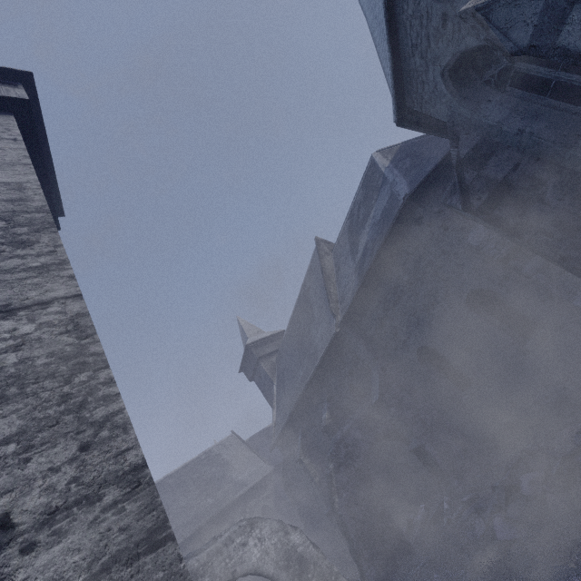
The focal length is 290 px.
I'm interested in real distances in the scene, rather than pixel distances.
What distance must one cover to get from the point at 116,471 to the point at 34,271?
298 centimetres

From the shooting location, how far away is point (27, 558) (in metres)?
2.05

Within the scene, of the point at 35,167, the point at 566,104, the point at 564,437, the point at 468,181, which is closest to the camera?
the point at 566,104

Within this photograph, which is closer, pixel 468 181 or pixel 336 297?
pixel 468 181

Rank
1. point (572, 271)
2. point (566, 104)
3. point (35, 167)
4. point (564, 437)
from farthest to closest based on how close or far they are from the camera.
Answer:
point (35, 167) > point (564, 437) > point (572, 271) > point (566, 104)

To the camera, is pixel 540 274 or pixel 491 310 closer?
pixel 540 274

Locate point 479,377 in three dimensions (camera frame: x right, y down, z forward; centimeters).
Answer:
(613, 281, 941)

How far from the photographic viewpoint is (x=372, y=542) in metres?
8.66

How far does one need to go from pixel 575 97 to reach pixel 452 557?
357 inches

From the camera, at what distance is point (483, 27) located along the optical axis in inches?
131

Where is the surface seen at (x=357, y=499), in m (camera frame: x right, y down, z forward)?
(2.15, 6.75, 9.37)

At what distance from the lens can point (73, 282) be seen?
12.9ft

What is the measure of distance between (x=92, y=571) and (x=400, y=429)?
34.3 ft

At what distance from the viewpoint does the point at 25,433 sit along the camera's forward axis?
2.58 metres

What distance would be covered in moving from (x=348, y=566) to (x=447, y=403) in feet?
29.0

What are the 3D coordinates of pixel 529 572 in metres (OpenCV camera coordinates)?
(3.75, 4.42, 4.55)

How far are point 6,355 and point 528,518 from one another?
8432 mm

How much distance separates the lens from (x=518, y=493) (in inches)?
245

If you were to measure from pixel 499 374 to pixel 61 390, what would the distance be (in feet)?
35.2

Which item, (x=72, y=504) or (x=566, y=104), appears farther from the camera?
(x=566, y=104)

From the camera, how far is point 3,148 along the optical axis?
601 cm

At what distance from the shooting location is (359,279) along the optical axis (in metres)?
12.2

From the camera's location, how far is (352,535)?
28.6ft
